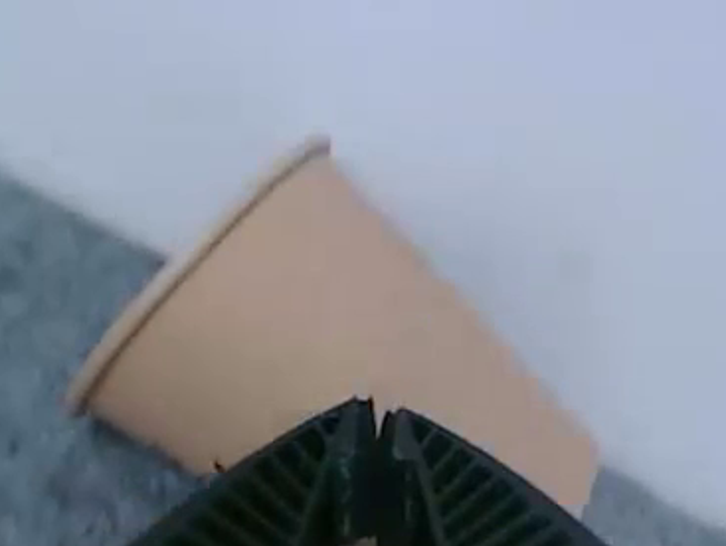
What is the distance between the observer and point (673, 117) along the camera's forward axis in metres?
0.219

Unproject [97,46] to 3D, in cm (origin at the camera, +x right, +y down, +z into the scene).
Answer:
(-6.5, -5.6, 22.6)

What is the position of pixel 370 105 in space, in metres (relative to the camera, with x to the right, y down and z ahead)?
(0.002, -0.043, 0.228)

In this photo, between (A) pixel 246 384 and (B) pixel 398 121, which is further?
(B) pixel 398 121

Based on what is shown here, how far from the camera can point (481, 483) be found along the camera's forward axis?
0.107 m

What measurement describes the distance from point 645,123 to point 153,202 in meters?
0.127

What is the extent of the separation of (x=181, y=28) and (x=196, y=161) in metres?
0.034

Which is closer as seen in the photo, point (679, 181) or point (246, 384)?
point (246, 384)

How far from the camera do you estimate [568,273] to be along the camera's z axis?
245mm

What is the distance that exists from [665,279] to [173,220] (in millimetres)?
133

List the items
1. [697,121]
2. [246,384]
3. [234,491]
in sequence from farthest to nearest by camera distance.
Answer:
[697,121] > [246,384] > [234,491]

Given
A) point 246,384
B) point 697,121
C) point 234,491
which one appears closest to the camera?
point 234,491

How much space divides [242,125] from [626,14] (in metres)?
0.099

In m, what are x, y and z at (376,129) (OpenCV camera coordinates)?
(0.004, -0.037, 0.231)

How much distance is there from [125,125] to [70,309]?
56 mm

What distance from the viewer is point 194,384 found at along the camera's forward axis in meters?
0.151

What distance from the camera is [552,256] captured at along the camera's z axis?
24.3 centimetres

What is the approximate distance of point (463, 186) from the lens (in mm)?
236

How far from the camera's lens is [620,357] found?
25.4 cm

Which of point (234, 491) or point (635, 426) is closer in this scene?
point (234, 491)

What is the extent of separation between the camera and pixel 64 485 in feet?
0.580

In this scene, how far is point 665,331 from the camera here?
0.250 meters
